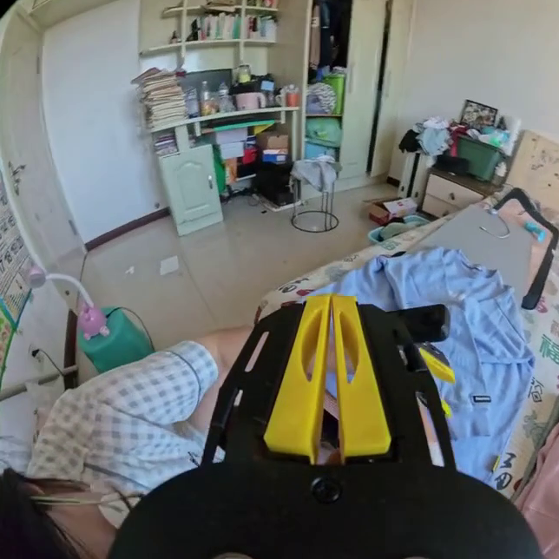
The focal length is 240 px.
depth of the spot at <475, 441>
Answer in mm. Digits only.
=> 341
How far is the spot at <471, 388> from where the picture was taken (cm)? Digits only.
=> 43.1
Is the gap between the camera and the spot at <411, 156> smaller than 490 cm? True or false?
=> true
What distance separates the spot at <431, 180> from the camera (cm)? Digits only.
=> 206.4
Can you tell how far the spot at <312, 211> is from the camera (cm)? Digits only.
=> 260.0
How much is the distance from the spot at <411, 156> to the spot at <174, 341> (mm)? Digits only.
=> 2789
